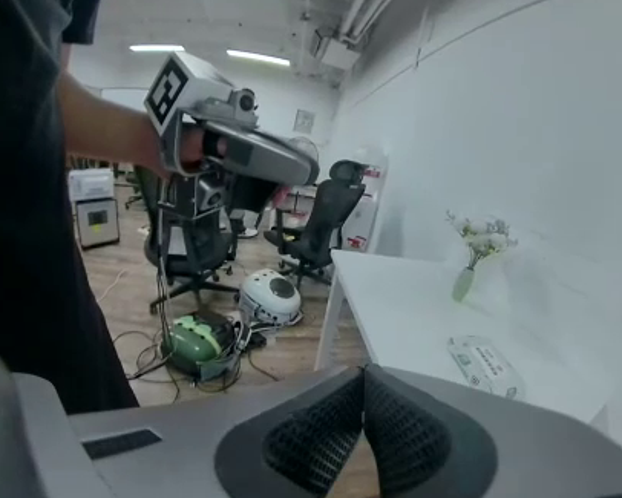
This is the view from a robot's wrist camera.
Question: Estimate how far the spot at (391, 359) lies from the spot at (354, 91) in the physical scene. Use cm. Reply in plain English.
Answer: Best guess: 452.0 cm.

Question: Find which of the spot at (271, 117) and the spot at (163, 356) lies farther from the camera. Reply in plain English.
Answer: I think the spot at (271, 117).

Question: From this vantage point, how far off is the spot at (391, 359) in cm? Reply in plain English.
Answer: Depth: 47.8 cm.

